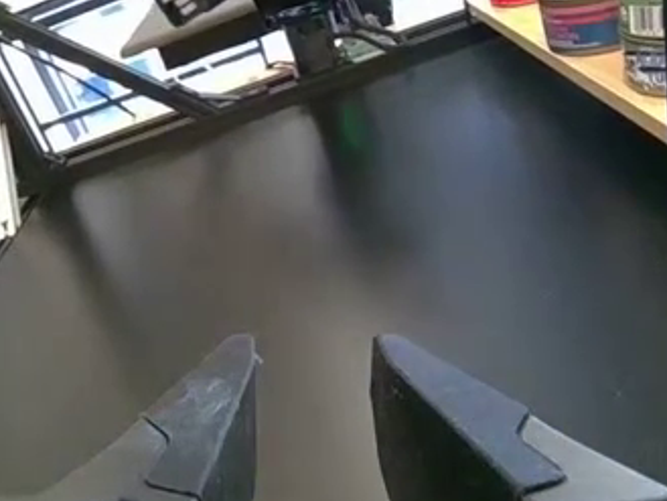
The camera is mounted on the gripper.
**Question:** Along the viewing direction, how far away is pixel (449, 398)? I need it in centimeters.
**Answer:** 8.1

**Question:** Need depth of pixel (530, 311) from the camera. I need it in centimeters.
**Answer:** 33.5

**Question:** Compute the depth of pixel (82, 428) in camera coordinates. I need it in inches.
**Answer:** 13.9

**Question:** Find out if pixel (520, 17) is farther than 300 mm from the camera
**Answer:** Yes

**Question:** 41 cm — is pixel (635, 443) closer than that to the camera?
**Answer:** Yes

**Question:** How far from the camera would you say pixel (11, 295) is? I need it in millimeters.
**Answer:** 523

